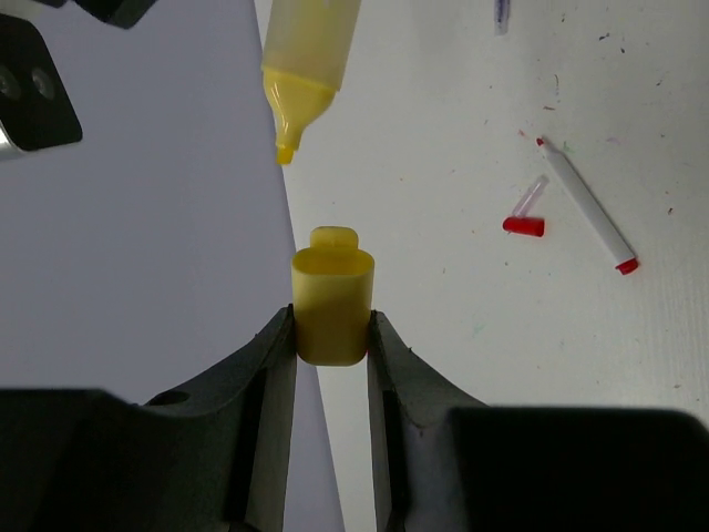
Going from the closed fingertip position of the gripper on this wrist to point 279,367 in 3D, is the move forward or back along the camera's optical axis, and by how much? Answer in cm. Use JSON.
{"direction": "back", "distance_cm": 4.7}

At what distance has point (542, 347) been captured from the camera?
1.128 ft

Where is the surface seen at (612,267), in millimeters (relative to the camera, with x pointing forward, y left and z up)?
(287, -173, 1)

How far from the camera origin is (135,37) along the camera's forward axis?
1.989 feet

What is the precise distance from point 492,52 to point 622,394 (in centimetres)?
26.9

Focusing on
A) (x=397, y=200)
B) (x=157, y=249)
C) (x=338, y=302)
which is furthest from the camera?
(x=157, y=249)

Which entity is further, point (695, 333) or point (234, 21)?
point (234, 21)

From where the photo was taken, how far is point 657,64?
0.246 m

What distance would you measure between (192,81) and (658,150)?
0.612 meters

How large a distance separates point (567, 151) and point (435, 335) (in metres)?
0.224

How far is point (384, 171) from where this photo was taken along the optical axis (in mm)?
478

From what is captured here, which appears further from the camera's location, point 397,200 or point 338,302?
point 397,200

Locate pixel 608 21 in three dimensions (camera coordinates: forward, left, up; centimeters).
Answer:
(26.3, -15.7, 15.2)

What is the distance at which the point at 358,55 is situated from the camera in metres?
0.480

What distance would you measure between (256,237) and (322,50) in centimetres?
58.6

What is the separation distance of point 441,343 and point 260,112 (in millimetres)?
478

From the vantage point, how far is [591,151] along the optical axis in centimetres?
28.6

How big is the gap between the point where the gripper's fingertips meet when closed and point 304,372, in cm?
60.0

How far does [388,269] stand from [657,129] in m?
0.299

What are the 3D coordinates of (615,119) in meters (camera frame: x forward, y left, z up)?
(0.269, -0.165, 0.094)

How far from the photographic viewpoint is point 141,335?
1.948ft

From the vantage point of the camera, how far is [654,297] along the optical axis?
10.55 inches

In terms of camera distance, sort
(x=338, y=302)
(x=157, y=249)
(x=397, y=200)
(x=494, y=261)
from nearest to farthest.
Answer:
1. (x=338, y=302)
2. (x=494, y=261)
3. (x=397, y=200)
4. (x=157, y=249)

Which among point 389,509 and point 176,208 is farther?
point 176,208

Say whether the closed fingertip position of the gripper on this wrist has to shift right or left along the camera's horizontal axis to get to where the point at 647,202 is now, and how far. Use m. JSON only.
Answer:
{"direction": "right", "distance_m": 0.186}

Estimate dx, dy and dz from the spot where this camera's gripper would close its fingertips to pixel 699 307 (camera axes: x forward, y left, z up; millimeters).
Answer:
(100, -207, -5)

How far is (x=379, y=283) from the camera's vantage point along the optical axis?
1.722ft
